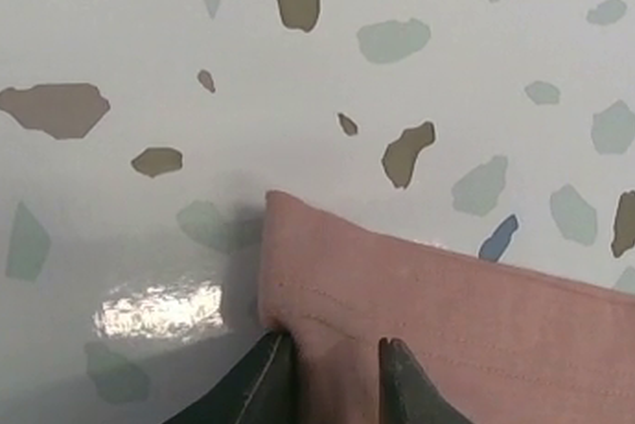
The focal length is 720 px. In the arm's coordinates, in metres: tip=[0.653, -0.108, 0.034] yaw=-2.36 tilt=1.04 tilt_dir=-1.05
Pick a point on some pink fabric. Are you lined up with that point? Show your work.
Pink fabric: at (630, 399)
Where the gripper would land, going straight down: (317, 348)
Offset right in the picture ~ 0.091 m
Offset up in the picture ~ -0.015 m
Picture right, in the arm's axes = (cos(yaw), sin(yaw)) = (cos(-2.36), sin(-2.36)) = (-0.710, -0.704)
Picture up, in the arm's axes = (-sin(yaw), cos(yaw)) = (0.704, -0.710)
Move = offset right * picture right + offset up * picture up = 0.091 * (-0.710, -0.704) + (-0.015) * (0.704, -0.710) = (-0.075, -0.053) m
Target = tip + move = (0.653, -0.108) + (-0.075, -0.053) = (0.578, -0.161) m
Distance to move = sqrt((-0.075)**2 + (-0.053)**2) = 0.092 m
Lined up (within 0.02 m)? 0.092 >= 0.02, so no
